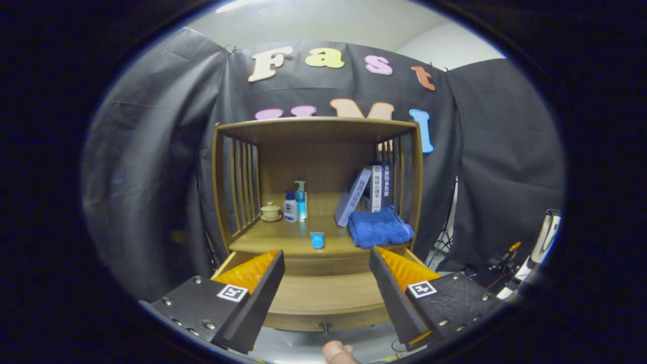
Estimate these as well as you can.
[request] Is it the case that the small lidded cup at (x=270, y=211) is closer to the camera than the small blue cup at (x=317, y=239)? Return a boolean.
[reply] False
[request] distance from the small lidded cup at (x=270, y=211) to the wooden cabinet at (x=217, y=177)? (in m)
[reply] Approx. 0.300 m.
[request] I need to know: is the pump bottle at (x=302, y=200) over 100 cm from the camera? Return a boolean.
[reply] False
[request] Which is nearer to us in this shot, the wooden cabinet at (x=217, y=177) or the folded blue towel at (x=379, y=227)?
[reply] The wooden cabinet.
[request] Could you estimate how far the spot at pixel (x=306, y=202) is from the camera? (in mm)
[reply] Approx. 680 mm.
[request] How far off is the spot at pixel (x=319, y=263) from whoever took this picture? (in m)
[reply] Approx. 0.380 m.
